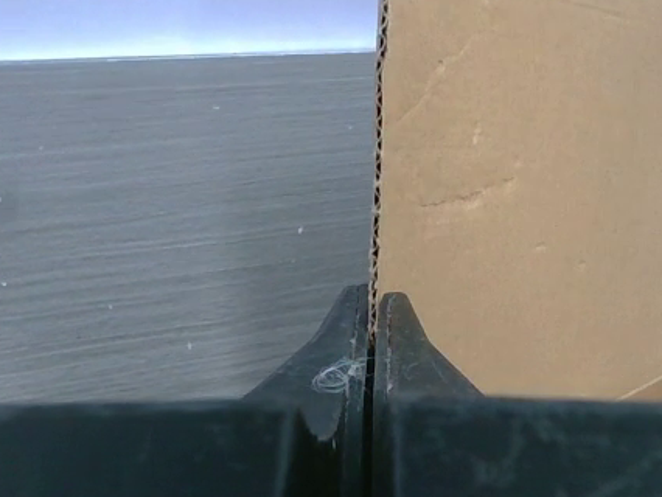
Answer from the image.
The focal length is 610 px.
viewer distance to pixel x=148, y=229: 416 millimetres
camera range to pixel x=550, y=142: 203 millimetres
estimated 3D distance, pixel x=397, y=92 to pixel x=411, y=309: 65 millimetres
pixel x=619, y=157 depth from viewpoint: 226 millimetres
